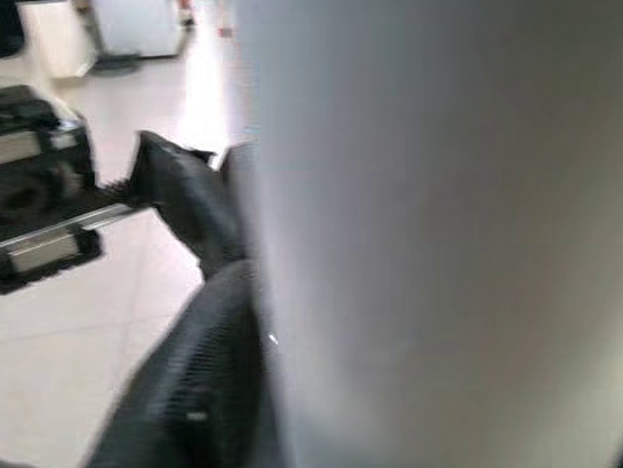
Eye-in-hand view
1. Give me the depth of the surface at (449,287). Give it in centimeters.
5.4
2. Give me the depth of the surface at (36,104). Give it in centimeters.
15.5
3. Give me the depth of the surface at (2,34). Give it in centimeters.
14.3
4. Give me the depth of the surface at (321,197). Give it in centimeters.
5.2
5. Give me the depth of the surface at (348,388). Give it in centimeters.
6.1
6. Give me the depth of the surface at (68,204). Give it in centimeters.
17.3
